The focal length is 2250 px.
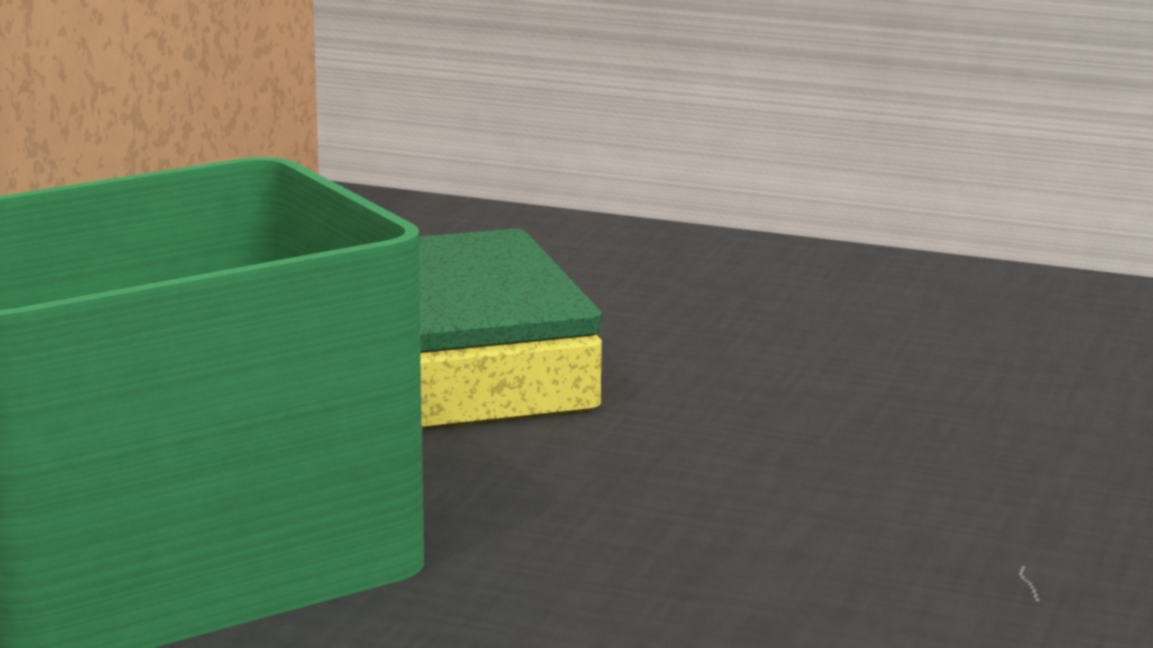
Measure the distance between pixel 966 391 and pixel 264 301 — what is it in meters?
0.204

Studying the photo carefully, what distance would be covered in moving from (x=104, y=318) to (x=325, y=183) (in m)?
0.078

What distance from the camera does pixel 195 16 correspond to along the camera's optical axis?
58.3 centimetres

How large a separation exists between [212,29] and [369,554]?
0.202 metres

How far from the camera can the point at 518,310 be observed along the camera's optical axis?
0.523 m

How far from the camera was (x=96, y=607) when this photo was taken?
412mm

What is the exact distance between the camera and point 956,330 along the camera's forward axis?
0.587 meters

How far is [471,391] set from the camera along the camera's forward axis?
51.9 cm

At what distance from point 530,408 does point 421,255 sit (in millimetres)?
58

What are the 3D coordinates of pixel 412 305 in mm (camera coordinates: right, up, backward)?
(-32, 4, -432)

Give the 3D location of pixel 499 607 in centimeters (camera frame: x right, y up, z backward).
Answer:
(-1.5, -5.5, -43.8)

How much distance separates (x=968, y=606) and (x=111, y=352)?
172mm

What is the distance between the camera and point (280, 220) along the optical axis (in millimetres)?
480

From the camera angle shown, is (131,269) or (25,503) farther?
(131,269)

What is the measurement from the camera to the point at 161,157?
1.880 ft

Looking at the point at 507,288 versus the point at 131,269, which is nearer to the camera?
the point at 131,269

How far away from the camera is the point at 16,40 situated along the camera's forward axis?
50.0cm

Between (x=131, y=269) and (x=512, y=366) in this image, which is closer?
(x=131, y=269)

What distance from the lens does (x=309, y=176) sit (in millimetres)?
465

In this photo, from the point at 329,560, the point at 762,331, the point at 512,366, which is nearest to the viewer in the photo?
the point at 329,560

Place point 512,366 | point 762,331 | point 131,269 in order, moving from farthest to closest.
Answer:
point 762,331 → point 512,366 → point 131,269

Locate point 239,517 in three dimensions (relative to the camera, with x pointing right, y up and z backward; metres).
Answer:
(-0.063, -0.036, -0.423)
